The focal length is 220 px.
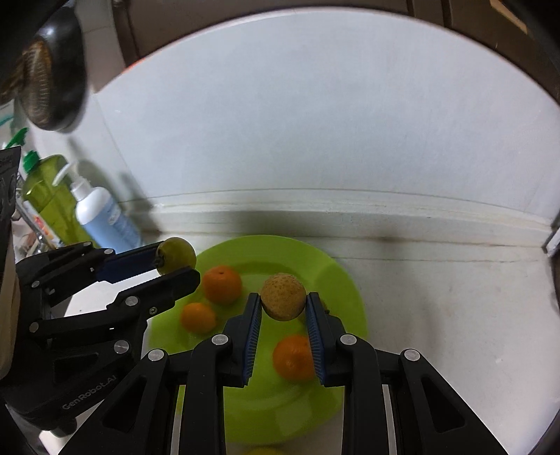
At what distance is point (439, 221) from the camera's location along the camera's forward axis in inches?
8.27

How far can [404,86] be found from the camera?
0.125 meters

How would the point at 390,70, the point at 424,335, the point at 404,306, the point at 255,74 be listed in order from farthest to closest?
the point at 404,306 > the point at 424,335 > the point at 255,74 > the point at 390,70

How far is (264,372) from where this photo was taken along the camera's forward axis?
0.170 metres

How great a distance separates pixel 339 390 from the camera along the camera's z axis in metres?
0.140

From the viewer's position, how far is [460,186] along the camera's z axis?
0.182 m

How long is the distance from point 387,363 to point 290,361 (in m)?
0.099

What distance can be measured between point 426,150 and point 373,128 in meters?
0.060

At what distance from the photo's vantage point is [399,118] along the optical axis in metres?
0.150

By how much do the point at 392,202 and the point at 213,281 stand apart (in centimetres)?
21.1

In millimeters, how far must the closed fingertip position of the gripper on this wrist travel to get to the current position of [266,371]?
94

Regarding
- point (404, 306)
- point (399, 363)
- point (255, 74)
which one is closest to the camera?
point (399, 363)

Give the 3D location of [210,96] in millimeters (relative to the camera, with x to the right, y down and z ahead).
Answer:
(-68, -136, 161)

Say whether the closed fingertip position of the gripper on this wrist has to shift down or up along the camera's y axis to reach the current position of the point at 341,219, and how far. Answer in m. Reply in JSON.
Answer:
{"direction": "up", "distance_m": 0.061}

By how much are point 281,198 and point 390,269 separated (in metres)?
0.152

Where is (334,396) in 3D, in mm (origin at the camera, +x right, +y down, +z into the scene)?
(41, 126, 138)

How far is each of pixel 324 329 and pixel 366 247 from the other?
0.187m

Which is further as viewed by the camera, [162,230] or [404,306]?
[162,230]

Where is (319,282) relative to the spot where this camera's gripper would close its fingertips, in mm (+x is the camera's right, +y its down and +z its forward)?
(36, 6, 84)

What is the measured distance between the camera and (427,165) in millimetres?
177

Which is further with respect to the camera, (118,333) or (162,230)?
(162,230)

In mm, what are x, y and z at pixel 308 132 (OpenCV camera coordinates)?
(24, -101, 182)

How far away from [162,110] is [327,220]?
227 mm

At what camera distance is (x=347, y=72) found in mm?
130

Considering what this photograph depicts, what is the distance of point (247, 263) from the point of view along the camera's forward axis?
9.58 inches

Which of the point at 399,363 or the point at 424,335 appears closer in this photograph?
the point at 399,363

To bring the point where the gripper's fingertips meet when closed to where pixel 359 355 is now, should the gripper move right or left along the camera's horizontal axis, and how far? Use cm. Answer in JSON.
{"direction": "right", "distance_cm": 2.7}
